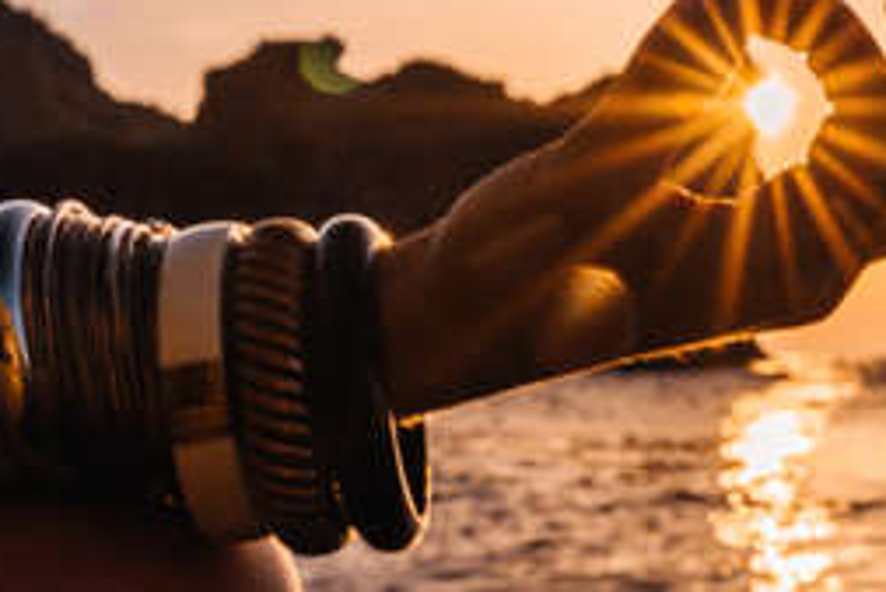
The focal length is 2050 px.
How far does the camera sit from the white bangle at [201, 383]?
Estimated at 44.5 centimeters.
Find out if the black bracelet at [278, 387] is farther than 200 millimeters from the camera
yes
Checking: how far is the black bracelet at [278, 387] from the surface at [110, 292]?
I'd say 4.4 centimeters.
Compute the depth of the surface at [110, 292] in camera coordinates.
It's about 45.4 centimeters away.
